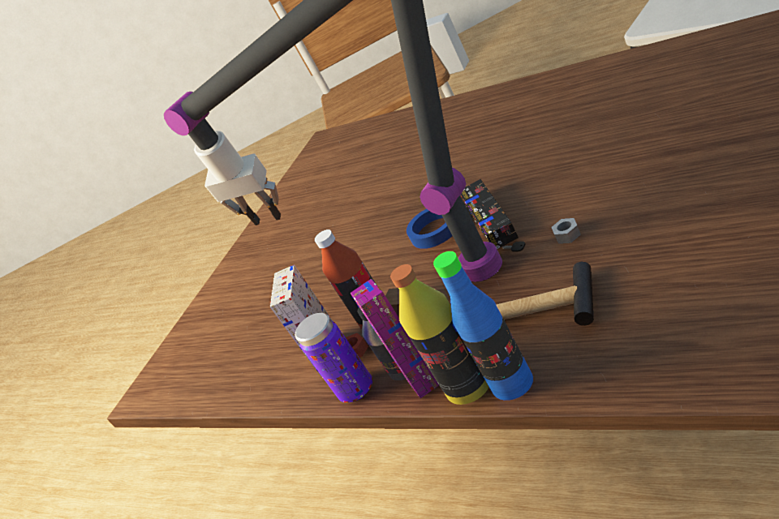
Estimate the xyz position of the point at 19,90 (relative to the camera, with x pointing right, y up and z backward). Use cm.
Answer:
(-185.6, 84.8, -386.5)

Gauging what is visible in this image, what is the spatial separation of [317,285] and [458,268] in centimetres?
60.1

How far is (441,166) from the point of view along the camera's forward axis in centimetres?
114.8

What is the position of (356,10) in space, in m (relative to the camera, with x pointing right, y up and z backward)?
(-0.114, 0.866, -2.686)

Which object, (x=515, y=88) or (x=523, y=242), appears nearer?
(x=523, y=242)

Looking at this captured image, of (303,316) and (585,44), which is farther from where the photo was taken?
(585,44)

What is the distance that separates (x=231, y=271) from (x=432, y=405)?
760 mm

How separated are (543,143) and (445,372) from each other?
25.69 inches

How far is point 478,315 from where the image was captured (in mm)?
962

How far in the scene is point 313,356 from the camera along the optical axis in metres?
1.125

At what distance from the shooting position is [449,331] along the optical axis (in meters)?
1.006

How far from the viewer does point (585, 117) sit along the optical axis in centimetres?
152.2

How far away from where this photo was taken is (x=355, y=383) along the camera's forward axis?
116.0cm

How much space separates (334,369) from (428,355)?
0.178 m

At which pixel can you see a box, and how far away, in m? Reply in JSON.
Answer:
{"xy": [488, 214], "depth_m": 1.344}

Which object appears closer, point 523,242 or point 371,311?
point 371,311

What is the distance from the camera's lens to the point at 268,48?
3.631ft

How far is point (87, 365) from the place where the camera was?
3.065 meters
